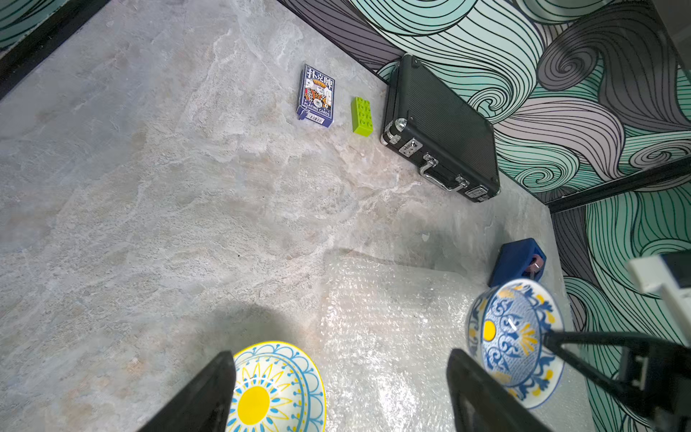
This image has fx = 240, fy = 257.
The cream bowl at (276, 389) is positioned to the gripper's left.
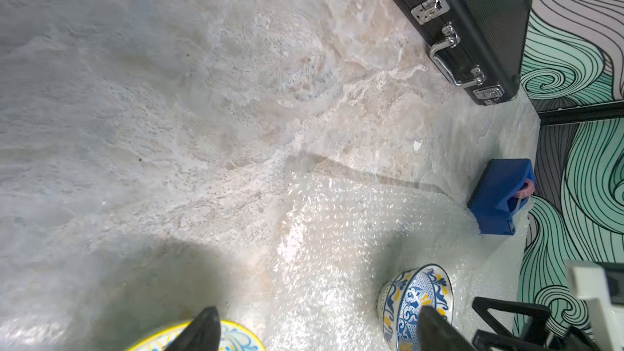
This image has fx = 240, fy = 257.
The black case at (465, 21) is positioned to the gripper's right.
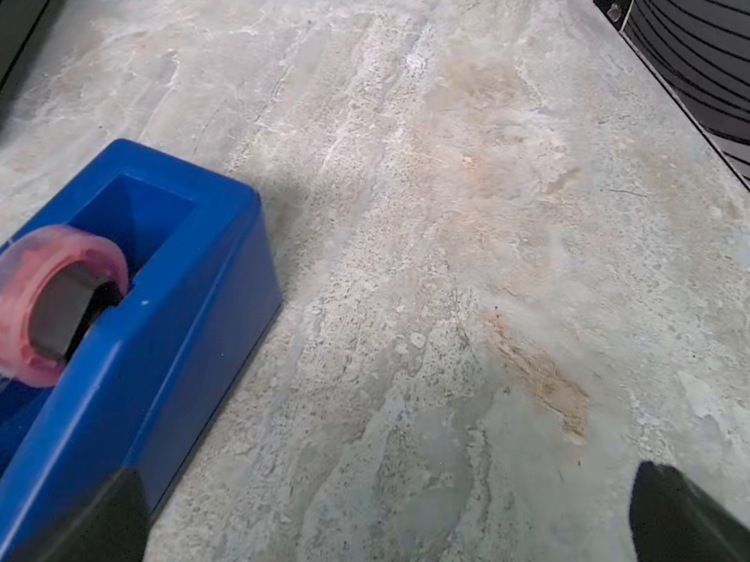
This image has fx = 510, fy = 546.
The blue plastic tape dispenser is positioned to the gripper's left.
